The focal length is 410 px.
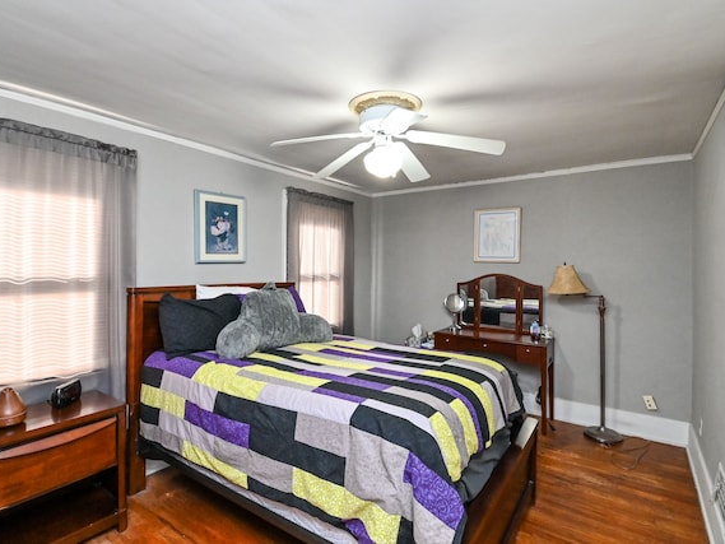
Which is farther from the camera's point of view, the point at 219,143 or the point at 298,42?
the point at 219,143

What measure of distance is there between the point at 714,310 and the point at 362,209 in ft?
10.8

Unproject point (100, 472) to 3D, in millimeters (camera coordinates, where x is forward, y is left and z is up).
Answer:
(2073, 1366, -1038)

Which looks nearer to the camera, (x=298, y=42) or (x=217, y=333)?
(x=298, y=42)

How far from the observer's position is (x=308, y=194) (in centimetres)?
393

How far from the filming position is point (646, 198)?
11.4 feet

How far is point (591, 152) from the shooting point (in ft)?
10.7

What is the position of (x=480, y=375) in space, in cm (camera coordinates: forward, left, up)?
(223, -63, -56)

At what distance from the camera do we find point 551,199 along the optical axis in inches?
154

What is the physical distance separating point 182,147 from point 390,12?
205 cm

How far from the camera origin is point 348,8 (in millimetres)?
1412

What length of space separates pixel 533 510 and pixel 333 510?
1.42 meters

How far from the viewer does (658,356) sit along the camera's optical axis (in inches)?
136

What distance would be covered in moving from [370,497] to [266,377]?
0.79m

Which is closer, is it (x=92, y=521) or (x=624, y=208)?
(x=92, y=521)

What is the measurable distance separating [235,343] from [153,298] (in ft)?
2.28

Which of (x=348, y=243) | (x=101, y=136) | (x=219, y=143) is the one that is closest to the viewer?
(x=101, y=136)

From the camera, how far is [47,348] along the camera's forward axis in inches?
86.8

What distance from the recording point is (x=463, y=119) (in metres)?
2.48

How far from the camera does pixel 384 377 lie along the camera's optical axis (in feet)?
6.86

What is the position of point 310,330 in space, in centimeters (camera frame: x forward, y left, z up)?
(297, 39, -43)

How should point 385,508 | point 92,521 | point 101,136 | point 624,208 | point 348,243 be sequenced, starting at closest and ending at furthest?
point 385,508 → point 92,521 → point 101,136 → point 624,208 → point 348,243

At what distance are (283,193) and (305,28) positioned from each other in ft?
7.43
